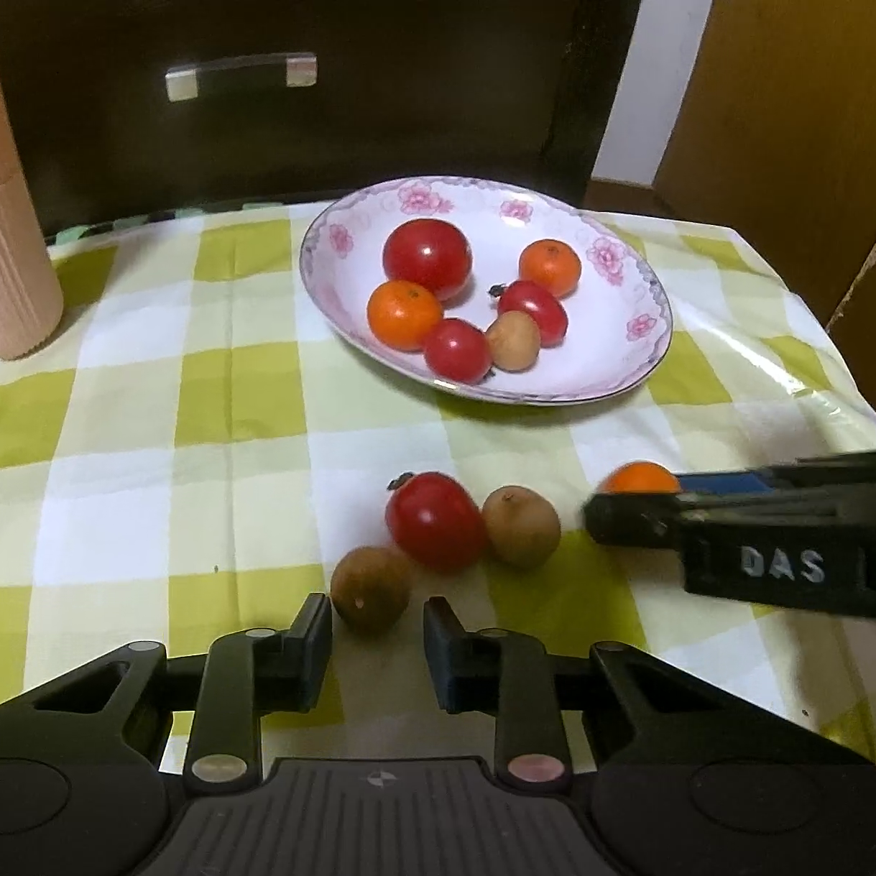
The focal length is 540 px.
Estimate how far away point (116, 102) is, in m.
0.244
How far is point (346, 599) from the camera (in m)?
0.166
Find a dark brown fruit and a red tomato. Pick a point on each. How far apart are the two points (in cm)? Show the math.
Dark brown fruit: pixel (369, 591), depth ≈ 16.5 cm
Red tomato: pixel (438, 519), depth ≈ 17.4 cm
Offset in the image plane ≈ 3.1 cm
Depth offset = 17.4 − 16.5 = 0.9 cm
Total distance = √(offset in the image plane² + depth offset²) = √(3.1² + 0.9²) = 3.2 cm
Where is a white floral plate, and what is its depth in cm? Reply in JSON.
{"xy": [634, 289], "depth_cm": 25.0}
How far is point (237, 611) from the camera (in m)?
0.175
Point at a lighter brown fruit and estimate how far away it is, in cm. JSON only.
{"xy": [521, 526], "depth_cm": 17.7}
